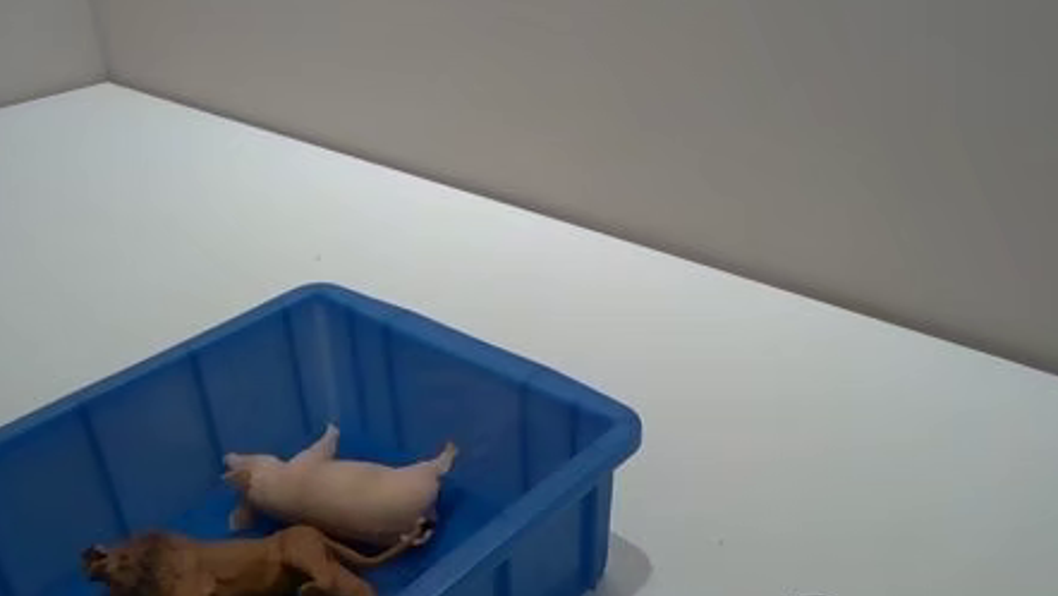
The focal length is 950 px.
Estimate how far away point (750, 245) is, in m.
0.58
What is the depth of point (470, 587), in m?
0.28
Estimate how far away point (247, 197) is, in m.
0.68
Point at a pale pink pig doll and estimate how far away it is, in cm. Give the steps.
Pixel: (374, 503)
Edge pixels: (226, 469), (436, 494)
Span in pixels = sqrt((436 - 226)^2 + (494 - 469)^2) = 211 px
True span: about 8.5 cm
Distance from the camera = focal length * true span / span in pixels = 950 * 8.5 / 211 = 38.3 cm
